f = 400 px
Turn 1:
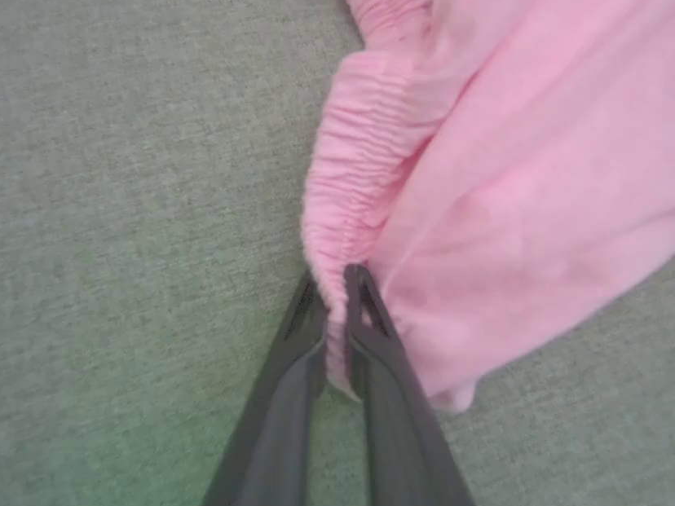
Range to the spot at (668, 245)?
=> 111 mm
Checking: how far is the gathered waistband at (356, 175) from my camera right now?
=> 108 mm
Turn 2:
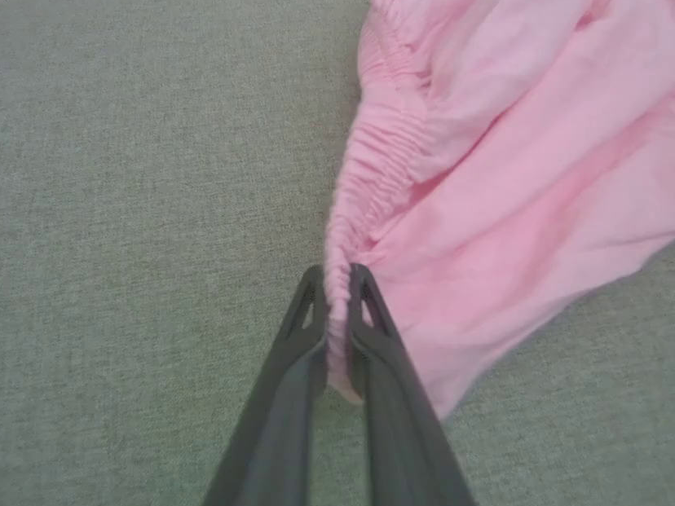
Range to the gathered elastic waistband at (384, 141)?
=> 130 mm
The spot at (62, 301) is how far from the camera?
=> 139 mm
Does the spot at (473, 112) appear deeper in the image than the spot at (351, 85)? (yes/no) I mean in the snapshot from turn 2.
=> No
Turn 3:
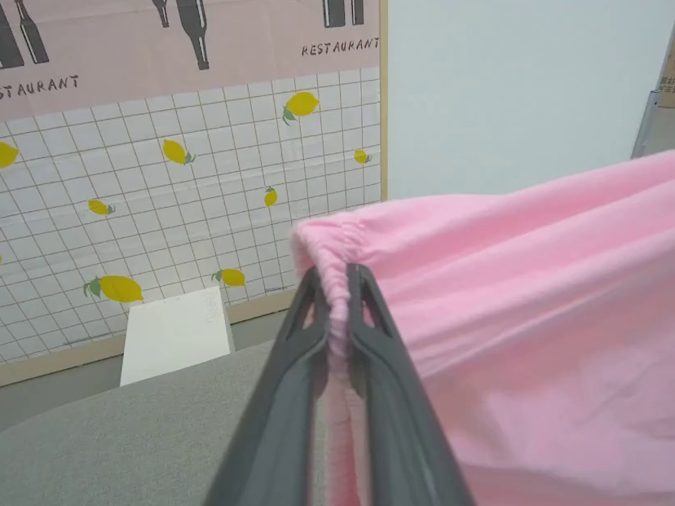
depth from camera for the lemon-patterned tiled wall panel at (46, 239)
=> 809 mm
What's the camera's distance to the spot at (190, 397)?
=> 480 mm
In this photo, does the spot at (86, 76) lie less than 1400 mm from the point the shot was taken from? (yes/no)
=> Yes
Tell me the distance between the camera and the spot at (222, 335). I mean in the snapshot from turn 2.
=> 136 mm
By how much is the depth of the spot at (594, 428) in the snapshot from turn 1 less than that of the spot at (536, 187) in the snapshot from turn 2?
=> 43 mm
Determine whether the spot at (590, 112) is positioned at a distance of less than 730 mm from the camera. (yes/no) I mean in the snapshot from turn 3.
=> No
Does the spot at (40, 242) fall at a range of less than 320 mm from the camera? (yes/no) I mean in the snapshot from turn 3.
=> No
